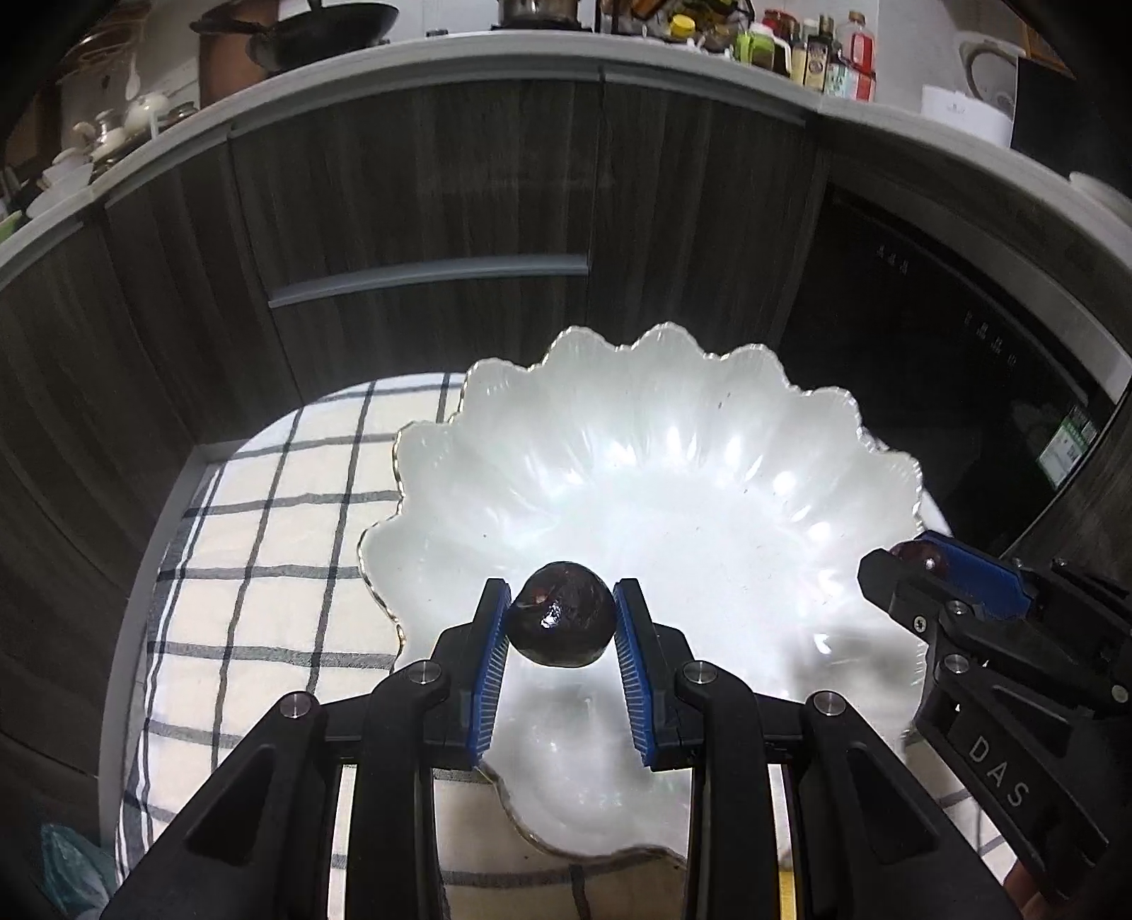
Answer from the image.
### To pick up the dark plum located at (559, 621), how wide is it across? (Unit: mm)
about 26 mm

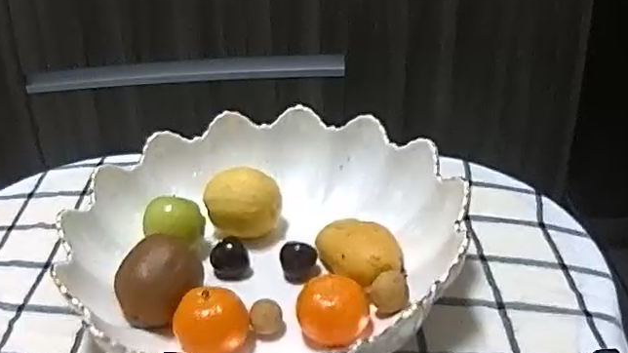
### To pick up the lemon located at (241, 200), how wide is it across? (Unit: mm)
about 59 mm

